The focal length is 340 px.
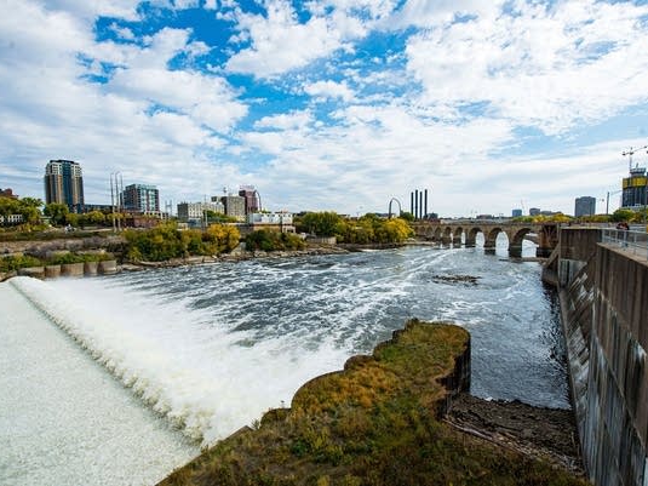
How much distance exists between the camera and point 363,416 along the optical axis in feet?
37.0

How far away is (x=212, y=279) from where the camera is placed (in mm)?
53424

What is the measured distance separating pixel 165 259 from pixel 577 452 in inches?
2912

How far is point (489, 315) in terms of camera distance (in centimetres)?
3159

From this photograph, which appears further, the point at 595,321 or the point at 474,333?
the point at 474,333

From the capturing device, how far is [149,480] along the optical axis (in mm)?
11188

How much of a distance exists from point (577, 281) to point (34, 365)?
138 ft

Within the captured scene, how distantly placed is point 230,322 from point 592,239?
32771 mm

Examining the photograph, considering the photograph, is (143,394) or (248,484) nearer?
(248,484)

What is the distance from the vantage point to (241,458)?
31.9ft

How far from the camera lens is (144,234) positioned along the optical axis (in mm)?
76615

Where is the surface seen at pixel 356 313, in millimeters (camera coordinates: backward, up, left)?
(-32731, -6829, -3187)

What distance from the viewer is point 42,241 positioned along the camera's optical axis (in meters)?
73.2

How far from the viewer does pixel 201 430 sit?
13504 mm

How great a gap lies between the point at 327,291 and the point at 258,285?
10730mm

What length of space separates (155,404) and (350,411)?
9608 millimetres

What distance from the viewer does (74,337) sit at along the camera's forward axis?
2475cm

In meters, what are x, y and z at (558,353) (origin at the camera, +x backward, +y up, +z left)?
(-23.33, -7.72, -16.39)

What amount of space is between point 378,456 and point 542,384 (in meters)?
14.8

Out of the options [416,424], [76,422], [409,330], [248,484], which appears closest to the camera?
[248,484]

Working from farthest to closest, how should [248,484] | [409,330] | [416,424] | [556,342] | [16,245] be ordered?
[16,245], [556,342], [409,330], [416,424], [248,484]

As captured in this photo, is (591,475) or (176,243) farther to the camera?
(176,243)

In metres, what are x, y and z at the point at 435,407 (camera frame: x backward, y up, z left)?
(-12.20, -5.97, -4.04)
